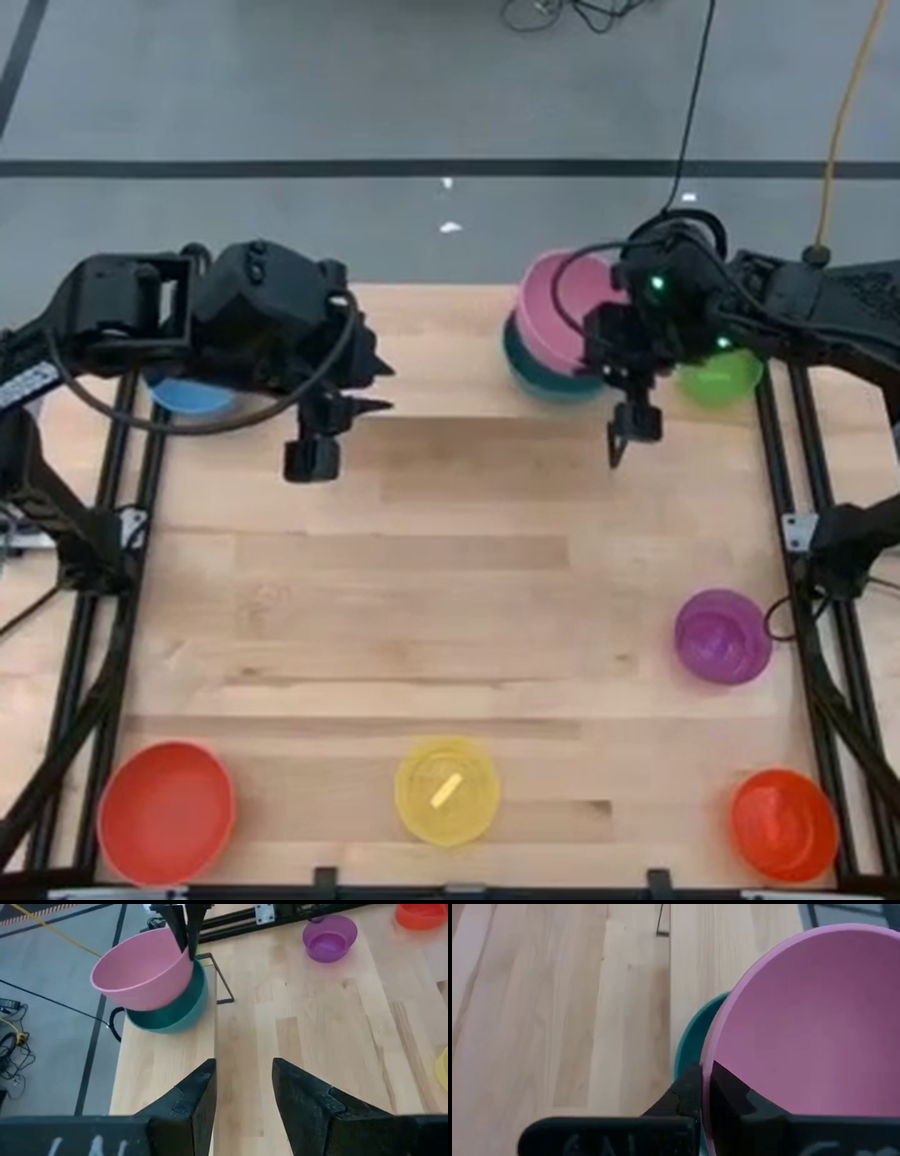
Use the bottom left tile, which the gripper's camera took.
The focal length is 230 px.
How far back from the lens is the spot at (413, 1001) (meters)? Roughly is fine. The estimated depth of the spot at (413, 1001) from the camera is 0.46m.
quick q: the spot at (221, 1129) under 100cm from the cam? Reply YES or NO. YES
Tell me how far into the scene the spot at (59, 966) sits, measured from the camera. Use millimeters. Relative to the camera, the spot at (59, 966) sits at a depth of 2240mm.
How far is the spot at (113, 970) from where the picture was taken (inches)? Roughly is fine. Seen from the camera, the spot at (113, 970) lies at a depth of 14in.
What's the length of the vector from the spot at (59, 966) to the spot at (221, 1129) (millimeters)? Taking depth into account, the spot at (59, 966) and the spot at (221, 1129) are 2568mm apart.
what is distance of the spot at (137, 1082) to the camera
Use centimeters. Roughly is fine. The distance from the camera to the spot at (137, 1082) is 40cm.
